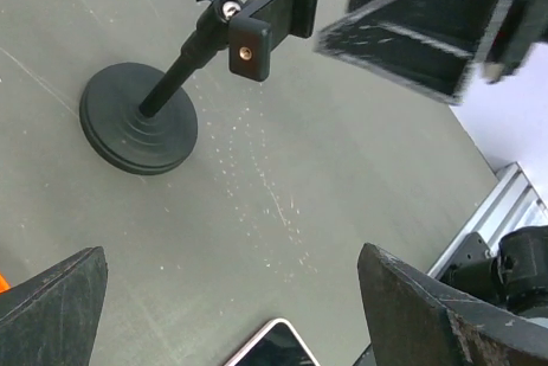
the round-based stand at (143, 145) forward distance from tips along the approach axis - 219mm
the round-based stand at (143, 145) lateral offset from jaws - left 77mm
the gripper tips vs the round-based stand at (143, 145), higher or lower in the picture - lower
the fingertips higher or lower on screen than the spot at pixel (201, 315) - higher
